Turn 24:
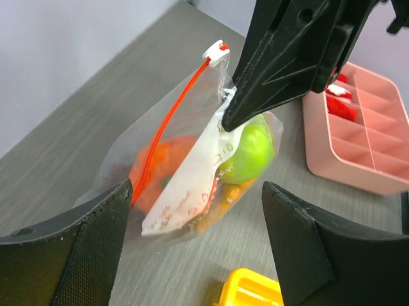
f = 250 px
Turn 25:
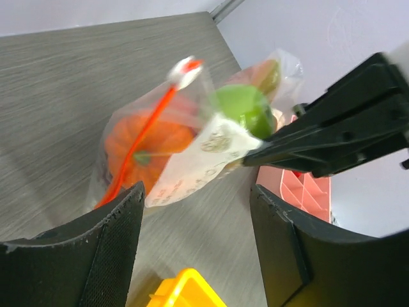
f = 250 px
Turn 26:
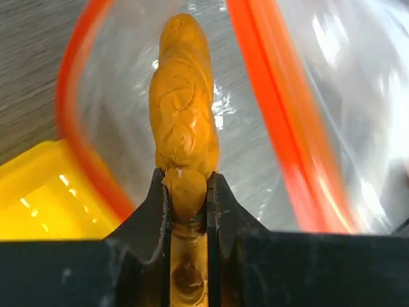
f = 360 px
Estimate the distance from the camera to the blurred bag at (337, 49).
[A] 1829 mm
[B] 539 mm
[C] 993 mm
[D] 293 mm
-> D
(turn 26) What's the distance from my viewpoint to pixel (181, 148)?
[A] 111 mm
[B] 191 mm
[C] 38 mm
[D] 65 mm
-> A
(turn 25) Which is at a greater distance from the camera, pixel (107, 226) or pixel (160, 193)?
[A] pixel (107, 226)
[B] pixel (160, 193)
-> B
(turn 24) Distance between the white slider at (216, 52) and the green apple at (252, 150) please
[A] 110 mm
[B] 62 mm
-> A
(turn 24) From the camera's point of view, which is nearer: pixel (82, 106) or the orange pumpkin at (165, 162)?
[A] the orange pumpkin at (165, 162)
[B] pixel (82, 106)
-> A
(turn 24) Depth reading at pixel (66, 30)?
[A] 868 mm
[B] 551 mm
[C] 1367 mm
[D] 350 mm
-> D
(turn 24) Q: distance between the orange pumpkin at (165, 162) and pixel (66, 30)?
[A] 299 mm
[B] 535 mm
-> A
